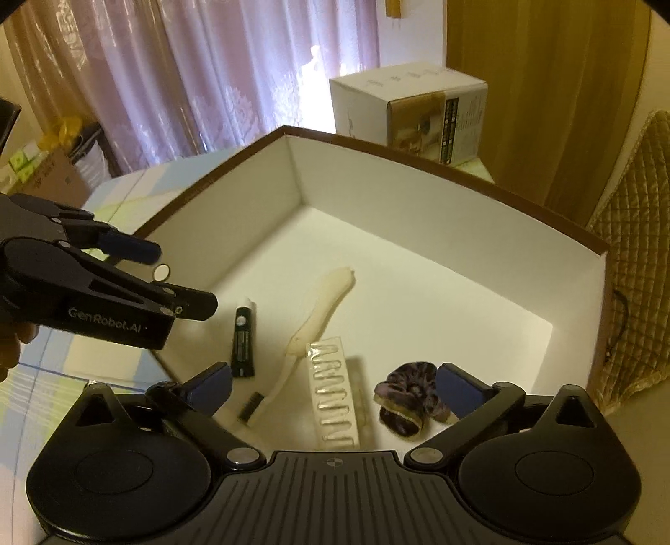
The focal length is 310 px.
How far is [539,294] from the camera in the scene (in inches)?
9.93

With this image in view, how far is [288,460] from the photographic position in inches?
2.24

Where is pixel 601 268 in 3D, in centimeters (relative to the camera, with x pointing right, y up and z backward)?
(20.5, 1.7, -17.3)

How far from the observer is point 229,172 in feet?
0.96

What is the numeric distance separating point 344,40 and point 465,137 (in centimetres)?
98.7

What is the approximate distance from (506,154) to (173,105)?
1.34 meters

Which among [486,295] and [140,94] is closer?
[486,295]

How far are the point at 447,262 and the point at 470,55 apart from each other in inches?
15.46

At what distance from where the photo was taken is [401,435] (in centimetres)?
21.0

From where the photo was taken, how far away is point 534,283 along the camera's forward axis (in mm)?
248

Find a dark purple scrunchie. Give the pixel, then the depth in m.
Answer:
[406, 398], 0.208 m

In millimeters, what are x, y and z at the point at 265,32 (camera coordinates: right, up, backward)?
(-275, 1061, -935)

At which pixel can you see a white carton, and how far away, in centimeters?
(411, 112), 31.6 centimeters

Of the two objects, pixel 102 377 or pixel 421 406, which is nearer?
pixel 421 406

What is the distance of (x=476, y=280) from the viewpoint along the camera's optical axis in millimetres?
301

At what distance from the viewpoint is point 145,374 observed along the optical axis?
28.8cm

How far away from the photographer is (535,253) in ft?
0.74

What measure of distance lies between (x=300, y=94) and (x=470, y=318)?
130.1cm

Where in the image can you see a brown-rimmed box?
[460, 176]

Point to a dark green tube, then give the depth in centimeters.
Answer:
(243, 343), 28.3 centimeters

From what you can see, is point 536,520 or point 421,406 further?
point 421,406

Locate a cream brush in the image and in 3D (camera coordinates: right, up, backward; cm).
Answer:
(318, 315), at (-1.4, -2.3, -30.0)
